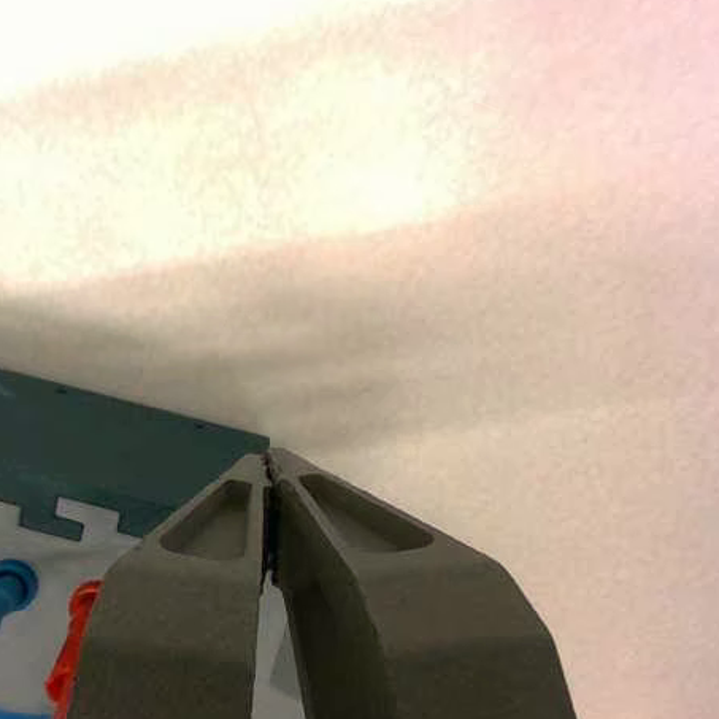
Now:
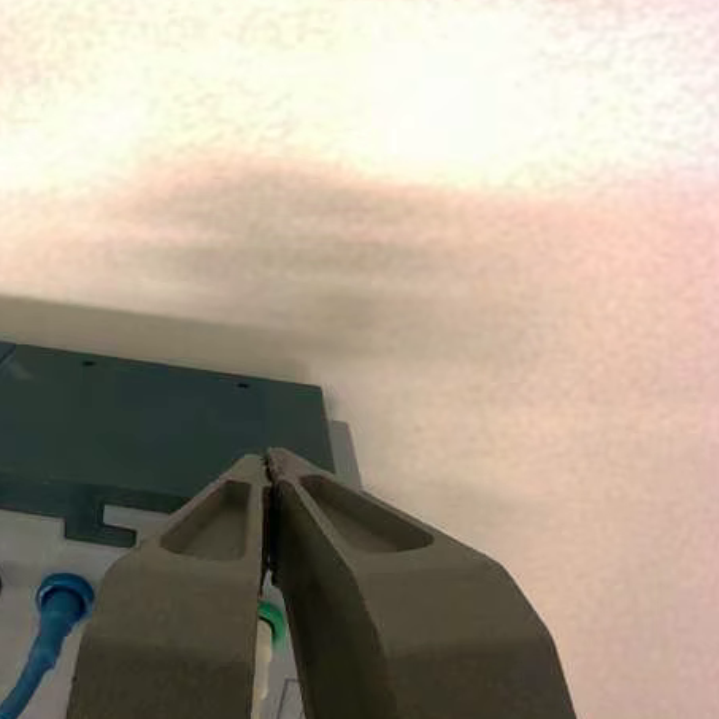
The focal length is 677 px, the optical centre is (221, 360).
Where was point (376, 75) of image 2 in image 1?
[82, 216]
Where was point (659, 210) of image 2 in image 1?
[351, 255]
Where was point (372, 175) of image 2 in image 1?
[107, 293]
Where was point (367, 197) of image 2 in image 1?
[110, 311]
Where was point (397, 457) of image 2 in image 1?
hidden
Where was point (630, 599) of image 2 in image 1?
hidden
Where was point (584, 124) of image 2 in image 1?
[260, 206]
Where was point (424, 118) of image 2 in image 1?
[131, 238]
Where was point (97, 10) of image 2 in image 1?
out of view
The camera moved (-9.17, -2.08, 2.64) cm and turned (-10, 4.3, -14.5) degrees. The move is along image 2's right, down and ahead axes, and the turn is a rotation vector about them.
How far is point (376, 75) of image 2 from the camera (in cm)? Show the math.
Match in image 1: (82, 216)
Lens distortion: small
Without the rotation = (82, 216) rotated by (10, -4.3, 14.5) degrees = (78, 44)
Parallax in x = 78 - 376 = -298 px
Pixels from centre = 78 - 221 = -143 px
Depth = (focal length · move right - pixels from centre · move ahead) / parallax = (677 · (-9.17) - (-143) · 2.64) / (-298) = (-6208.09 - (-377.52)) / (-298) = -5830.57 / (-298) = 19.6 cm
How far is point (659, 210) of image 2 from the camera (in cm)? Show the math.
Match in image 1: (351, 255)
Lens distortion: small
Without the rotation = (351, 255) rotated by (10, -4.3, 14.5) degrees = (341, 164)
Parallax in x = 341 - 659 = -318 px
Pixels from centre = 341 - 221 = 120 px
Depth = (focal length · move right - pixels from centre · move ahead) / parallax = (677 · (-9.17) - 120 · 2.64) / (-318) = (-6208.09 - 316.8) / (-318) = -6524.89 / (-318) = 20.5 cm
